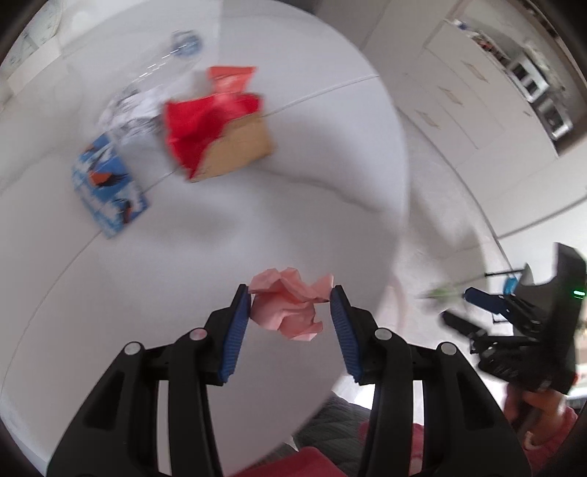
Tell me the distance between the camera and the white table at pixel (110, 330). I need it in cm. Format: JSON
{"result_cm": 13.1}
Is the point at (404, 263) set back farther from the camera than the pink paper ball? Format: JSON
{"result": true}
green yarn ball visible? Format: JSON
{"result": false}
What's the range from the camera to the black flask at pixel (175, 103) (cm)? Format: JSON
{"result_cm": null}
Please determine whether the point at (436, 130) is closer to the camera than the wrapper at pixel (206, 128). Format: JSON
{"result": false}
